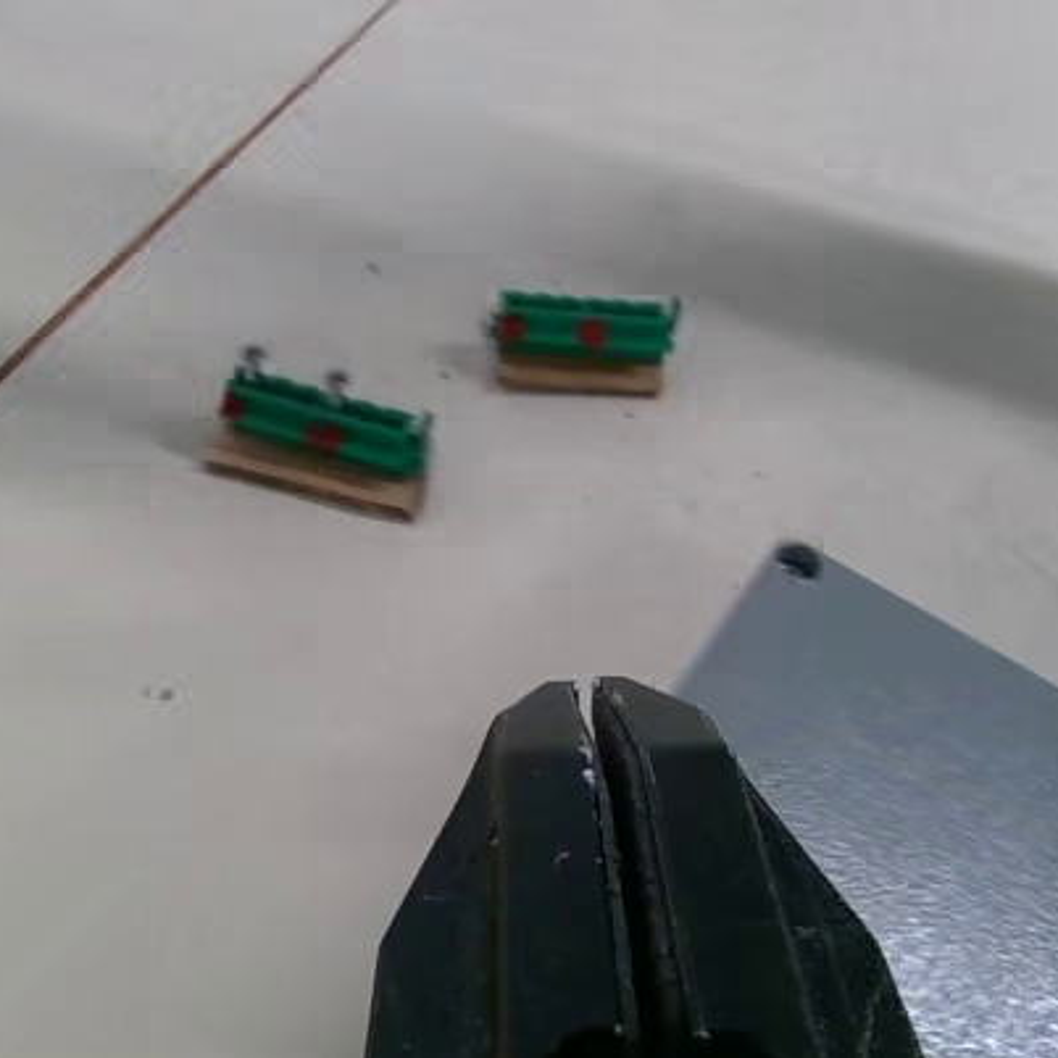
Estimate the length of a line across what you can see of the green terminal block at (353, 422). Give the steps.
Actual size ≈ 4.8 cm
Edges: (226, 385), (428, 445)
Apparent size = √((428 - 226)² + (445 - 385)²) = 211 px
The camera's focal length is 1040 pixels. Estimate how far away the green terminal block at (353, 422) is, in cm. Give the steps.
Depth = focal length × actual size / apparent size = 1040 × 4.8 / 211 = 23.7 cm
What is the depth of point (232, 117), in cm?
33.9
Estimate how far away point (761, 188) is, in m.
0.343
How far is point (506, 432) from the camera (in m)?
0.264
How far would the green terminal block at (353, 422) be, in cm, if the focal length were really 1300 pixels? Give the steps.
Depth = focal length × actual size / apparent size = 1300 × 4.8 / 211 = 29.6 cm
